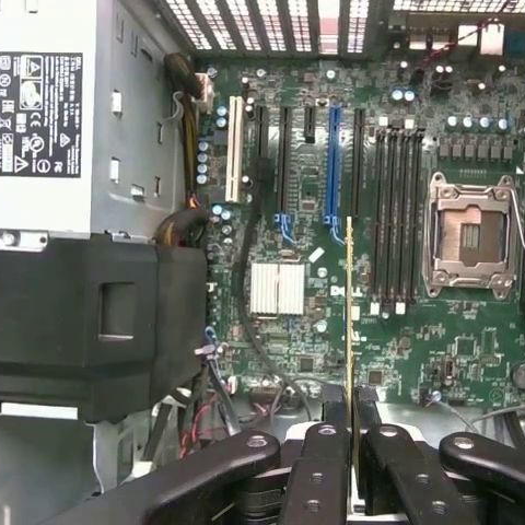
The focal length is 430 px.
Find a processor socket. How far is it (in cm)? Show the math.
Pixel: (469, 240)
Opposite edges: (468, 286), (472, 185)
Size in the image = sqrt((472 - 468)**2 + (286 - 185)**2) = 101 px
True size ~ 8.4 cm
Depth = focal length * true size / size in the image = 430 * 8.4 / 101 = 35.8 cm
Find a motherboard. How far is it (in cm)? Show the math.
Pixel: (451, 153)
Opposite edges: (387, 401), (394, 56)
Size in the image = sqrt((394 - 387)**2 + (401 - 56)**2) = 345 px
True size ~ 29.0 cm
Depth = focal length * true size / size in the image = 430 * 29.0 / 345 = 36.1 cm
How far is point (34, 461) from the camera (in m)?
0.272
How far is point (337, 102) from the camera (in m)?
0.361
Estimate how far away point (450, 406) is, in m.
0.362
